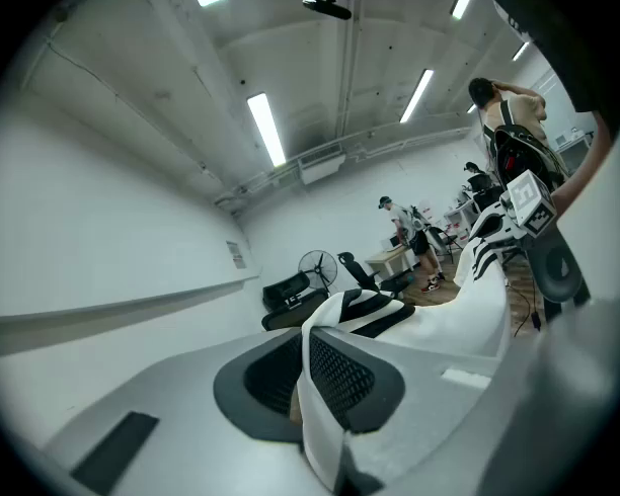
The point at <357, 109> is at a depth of 245 cm.
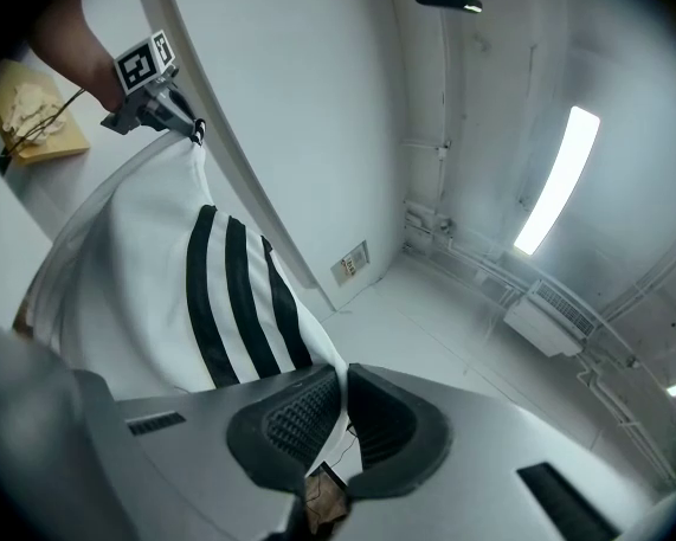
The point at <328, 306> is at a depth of 251 cm.
